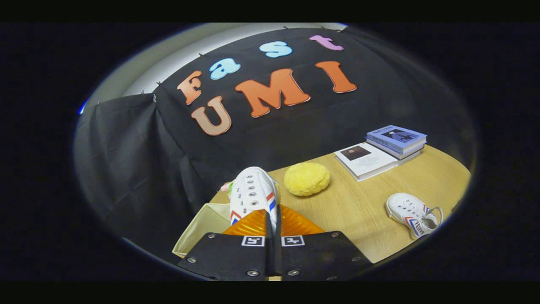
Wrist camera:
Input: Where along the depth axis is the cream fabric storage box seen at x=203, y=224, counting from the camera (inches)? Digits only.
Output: 10.8
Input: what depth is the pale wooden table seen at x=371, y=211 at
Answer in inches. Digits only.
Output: 10.4
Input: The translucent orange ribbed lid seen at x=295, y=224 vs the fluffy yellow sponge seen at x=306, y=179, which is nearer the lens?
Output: translucent orange ribbed lid
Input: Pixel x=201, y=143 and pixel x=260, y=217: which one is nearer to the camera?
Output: pixel x=260, y=217
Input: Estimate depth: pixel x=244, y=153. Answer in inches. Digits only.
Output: 34.9
